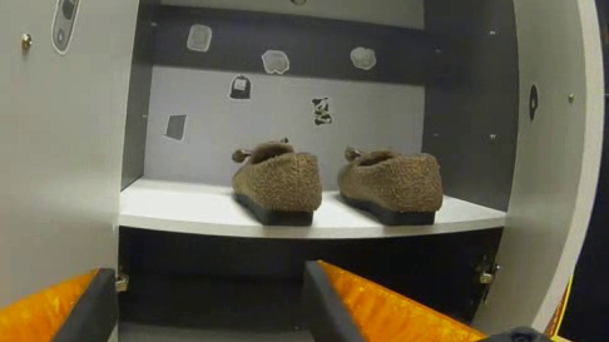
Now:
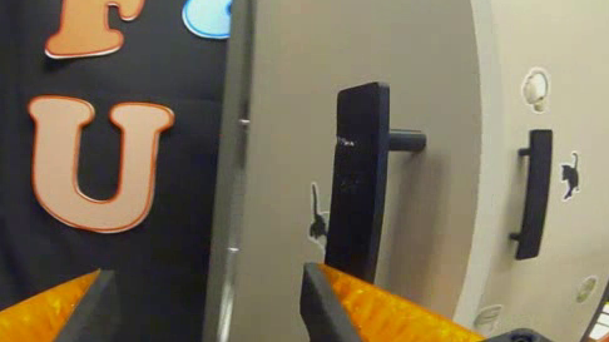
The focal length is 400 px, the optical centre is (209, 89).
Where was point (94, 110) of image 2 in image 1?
hidden
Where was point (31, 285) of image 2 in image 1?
out of view
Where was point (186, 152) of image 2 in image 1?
hidden
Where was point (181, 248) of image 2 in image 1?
hidden
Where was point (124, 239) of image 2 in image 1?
hidden
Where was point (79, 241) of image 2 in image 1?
hidden
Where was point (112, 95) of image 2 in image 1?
hidden
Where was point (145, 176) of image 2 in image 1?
hidden
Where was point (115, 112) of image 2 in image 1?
hidden
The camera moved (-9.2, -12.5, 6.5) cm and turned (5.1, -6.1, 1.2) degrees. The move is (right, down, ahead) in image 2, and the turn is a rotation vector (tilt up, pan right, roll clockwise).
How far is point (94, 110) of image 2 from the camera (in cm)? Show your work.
Same point in image 1: hidden, so can't triangulate
Estimated depth ≈ 92.5 cm
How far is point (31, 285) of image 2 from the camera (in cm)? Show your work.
Same point in image 1: out of view, so can't triangulate
Estimated depth ≈ 88.6 cm
